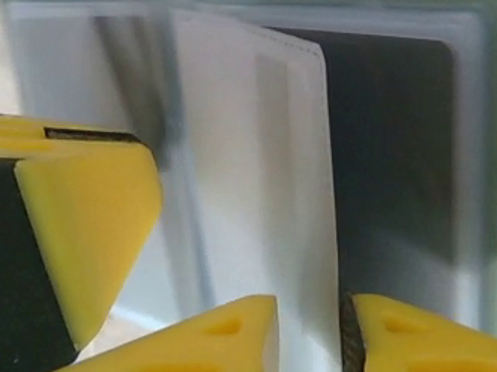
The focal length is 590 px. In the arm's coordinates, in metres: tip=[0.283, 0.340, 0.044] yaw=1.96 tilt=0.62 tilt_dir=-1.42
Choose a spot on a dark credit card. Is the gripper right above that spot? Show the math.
Dark credit card: pixel (388, 146)
Spot straight below the gripper: (391, 247)
Offset right in the picture ≈ -0.001 m
Offset up in the picture ≈ 0.020 m
Picture right, in the arm's axes = (cos(yaw), sin(yaw)) = (cos(1.96), sin(1.96)) = (-0.379, 0.925)
Picture up, in the arm's axes = (-sin(yaw), cos(yaw)) = (-0.925, -0.379)
Move = offset right × picture right + offset up × picture up = -0.001 × (-0.379, 0.925) + 0.020 × (-0.925, -0.379) = (-0.018, -0.009) m
New position = tip + move = (0.283, 0.340) + (-0.018, -0.009) = (0.265, 0.331) m
Length of the move = √((-0.018)² + (-0.009)²) = 0.02012 m
Lined up (within 0.02 m)? 0.02012 ≥ 0.02, so no
